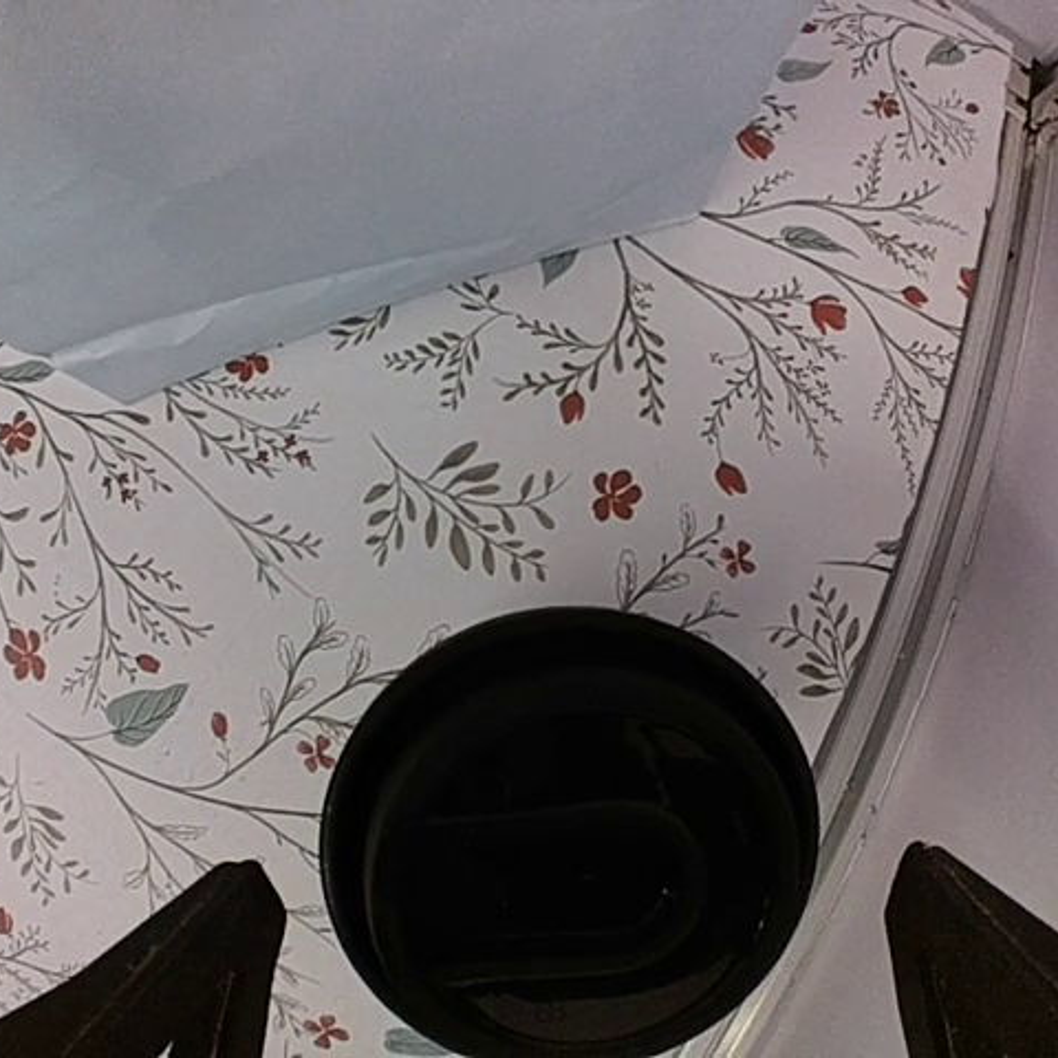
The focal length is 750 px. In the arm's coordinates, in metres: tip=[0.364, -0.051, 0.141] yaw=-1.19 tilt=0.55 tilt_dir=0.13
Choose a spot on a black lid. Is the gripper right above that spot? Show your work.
Black lid: at (569, 821)
Going straight down, the gripper lands at: (561, 861)
Gap right in the picture ≈ 0.001 m
Gap up in the picture ≈ 0.007 m
Picture right, in the arm's axes = (cos(yaw), sin(yaw)) = (cos(-1.19), sin(-1.19)) = (0.372, -0.928)
Picture up, in the arm's axes = (-sin(yaw), cos(yaw)) = (0.928, 0.372)
Move = gap right * picture right + gap up * picture up = 0.001 * (0.372, -0.928) + 0.007 * (0.928, 0.372) = (0.007, 0.002) m
New position = tip + move = (0.364, -0.051) + (0.007, 0.002) = (0.371, -0.049) m
Length of the move = sqrt(0.007^2 + 0.002^2) = 0.007 m
Lined up (within 0.02 m)? 0.007 < 0.02, so yes
